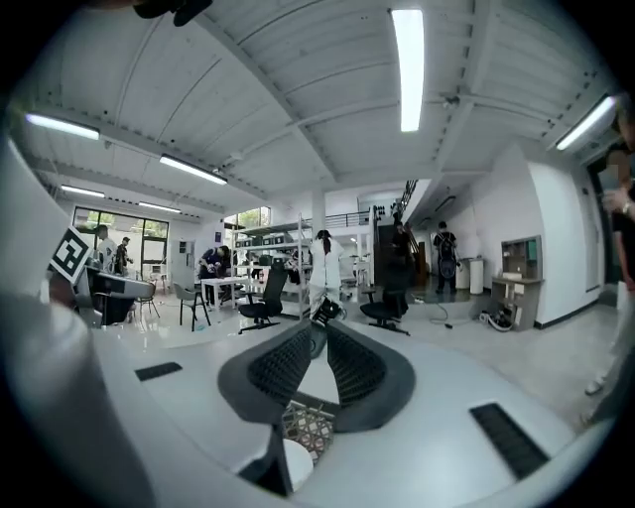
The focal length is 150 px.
depth to pixel column 300, row 144:
2.08 m
lens-to-pixel column 436, row 308 distance:
2.20 m
pixel column 300, row 144 / pixel column 417, row 192 distance:
3.39 m
pixel column 209, row 133 camera depth:
1.55 m
depth at pixel column 417, row 192:
3.62 m
